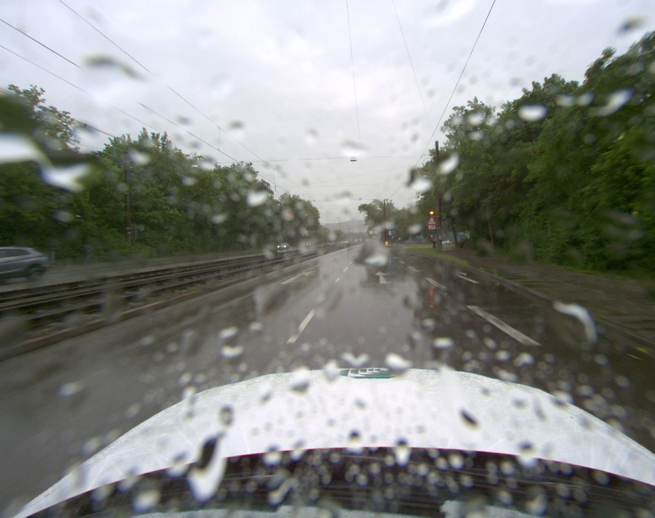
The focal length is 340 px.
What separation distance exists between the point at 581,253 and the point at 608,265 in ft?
6.85

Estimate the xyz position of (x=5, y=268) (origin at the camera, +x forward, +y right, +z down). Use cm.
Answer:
(1646, -1376, 34)

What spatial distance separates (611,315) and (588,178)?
9.26 metres

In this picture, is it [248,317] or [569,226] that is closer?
[248,317]

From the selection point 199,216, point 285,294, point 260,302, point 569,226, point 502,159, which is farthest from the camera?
point 199,216

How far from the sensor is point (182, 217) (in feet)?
163

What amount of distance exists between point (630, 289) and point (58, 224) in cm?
3583

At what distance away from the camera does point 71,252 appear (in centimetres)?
3147

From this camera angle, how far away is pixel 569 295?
8.31m

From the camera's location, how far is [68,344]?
5857mm

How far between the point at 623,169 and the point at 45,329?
1505 cm

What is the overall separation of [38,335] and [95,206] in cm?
3718

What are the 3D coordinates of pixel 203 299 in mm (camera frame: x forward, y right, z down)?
(9793, -3273, 1050)

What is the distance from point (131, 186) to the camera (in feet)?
144

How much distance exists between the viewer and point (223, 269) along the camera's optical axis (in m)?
17.9

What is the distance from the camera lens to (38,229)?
28315 millimetres

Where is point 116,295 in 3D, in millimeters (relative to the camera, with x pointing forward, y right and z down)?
(10656, -5975, 985)

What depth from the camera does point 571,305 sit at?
704 centimetres

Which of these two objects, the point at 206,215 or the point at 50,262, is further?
the point at 206,215

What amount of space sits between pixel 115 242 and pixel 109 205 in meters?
3.63

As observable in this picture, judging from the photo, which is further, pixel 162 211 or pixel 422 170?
pixel 422 170

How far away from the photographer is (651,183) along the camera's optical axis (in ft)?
29.2

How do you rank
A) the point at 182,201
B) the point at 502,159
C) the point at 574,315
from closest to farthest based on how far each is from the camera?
the point at 574,315 → the point at 502,159 → the point at 182,201
